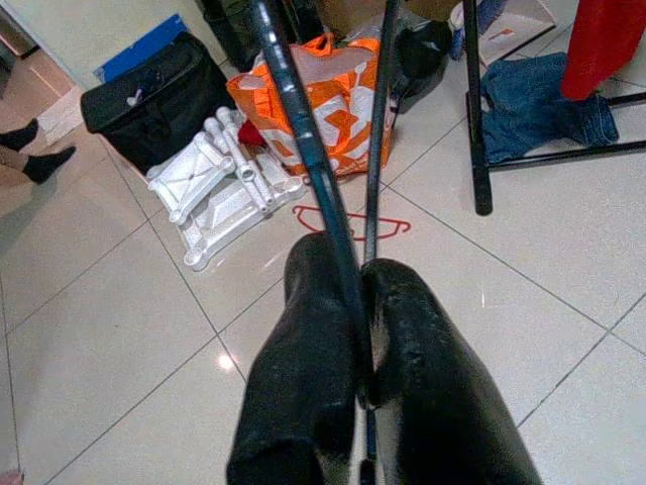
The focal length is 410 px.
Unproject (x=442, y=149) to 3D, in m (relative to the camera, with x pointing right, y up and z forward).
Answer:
(0.312, 0.228, 1.043)

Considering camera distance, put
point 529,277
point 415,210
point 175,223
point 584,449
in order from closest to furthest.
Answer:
point 584,449
point 529,277
point 415,210
point 175,223

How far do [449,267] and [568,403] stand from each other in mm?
321

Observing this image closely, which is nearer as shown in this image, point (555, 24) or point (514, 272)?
point (514, 272)

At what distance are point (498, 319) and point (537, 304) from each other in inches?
3.05

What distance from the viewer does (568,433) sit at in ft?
2.131

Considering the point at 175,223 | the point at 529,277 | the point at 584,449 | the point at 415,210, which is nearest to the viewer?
the point at 584,449

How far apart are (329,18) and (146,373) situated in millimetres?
1080

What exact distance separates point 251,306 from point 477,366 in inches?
38.51

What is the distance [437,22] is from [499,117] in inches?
15.93

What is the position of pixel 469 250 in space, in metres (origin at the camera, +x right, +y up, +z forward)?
(0.321, -0.026, 0.875)

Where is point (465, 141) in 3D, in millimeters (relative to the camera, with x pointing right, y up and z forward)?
(367, 243, 1028)

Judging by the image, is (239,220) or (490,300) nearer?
(490,300)

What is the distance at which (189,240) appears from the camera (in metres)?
1.202

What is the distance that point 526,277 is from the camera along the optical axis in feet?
2.634

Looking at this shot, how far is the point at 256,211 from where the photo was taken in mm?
1131

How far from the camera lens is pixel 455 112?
43.13 inches

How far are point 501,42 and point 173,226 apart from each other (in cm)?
113.5

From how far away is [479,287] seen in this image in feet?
2.707

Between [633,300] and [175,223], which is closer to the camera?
[633,300]

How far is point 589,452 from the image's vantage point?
2.060 ft

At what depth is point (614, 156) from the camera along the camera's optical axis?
876mm

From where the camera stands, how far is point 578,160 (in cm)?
90.0
